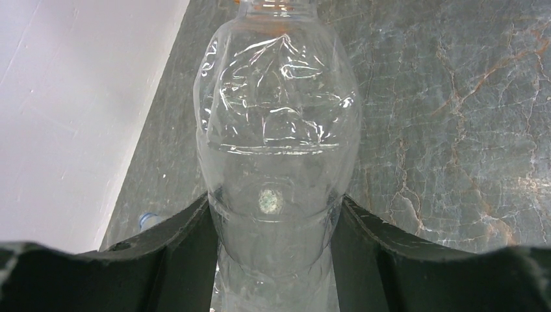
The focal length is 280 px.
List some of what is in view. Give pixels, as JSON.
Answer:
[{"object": "slim clear unlabelled plastic bottle", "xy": [275, 110]}]

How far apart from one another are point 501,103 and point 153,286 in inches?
12.01

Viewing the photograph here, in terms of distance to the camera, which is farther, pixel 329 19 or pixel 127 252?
pixel 329 19

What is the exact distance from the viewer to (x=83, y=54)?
0.559 metres

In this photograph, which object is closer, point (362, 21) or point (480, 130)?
point (480, 130)

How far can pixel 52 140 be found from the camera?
537 millimetres

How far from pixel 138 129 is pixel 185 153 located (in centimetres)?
21.3

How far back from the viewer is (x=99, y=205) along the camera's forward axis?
61.0cm

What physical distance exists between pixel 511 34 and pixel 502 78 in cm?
4.5

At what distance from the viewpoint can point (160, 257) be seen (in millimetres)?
67

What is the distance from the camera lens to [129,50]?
2.049 feet

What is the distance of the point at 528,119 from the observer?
235mm

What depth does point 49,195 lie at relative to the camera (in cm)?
54.0

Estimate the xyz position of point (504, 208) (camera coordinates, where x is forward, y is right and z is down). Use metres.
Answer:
(0.228, 0.184, 0.043)

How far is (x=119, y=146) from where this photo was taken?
0.630 m

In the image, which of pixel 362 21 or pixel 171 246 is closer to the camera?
pixel 171 246

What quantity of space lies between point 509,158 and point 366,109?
0.142m

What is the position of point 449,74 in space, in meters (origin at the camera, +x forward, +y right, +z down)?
(0.283, 0.172, -0.084)
